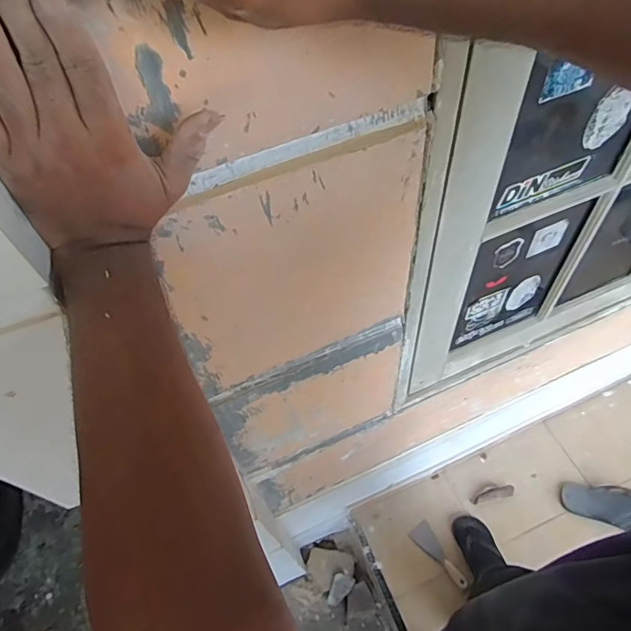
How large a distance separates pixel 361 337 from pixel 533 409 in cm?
123.7

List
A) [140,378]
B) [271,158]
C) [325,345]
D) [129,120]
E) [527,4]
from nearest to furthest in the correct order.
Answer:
[527,4] → [140,378] → [129,120] → [271,158] → [325,345]

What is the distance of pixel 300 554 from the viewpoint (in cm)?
163.9

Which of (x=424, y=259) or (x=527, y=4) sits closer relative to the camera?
(x=527, y=4)

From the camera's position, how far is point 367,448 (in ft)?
3.751

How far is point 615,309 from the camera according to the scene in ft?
3.445

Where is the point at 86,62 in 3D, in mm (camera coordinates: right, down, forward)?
(-122, -135, 250)

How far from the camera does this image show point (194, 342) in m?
0.517

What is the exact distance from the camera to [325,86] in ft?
1.144

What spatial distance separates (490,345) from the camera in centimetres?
94.8

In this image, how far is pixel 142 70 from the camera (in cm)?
28.8

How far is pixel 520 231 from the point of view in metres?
0.671

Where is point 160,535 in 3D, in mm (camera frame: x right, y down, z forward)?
(-74, 105, 223)

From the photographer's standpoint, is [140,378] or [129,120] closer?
[140,378]

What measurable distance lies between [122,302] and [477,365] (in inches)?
32.63

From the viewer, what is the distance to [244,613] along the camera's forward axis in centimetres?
22.2

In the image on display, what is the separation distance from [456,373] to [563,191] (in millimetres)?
435

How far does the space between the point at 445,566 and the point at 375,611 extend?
34.2 cm

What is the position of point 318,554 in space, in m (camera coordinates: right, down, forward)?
(0.009, 0.847, 1.667)

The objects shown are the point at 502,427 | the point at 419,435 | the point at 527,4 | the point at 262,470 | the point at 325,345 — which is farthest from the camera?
the point at 502,427

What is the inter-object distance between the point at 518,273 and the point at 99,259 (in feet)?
2.125

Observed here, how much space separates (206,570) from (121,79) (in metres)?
0.281

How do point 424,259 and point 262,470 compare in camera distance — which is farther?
point 262,470
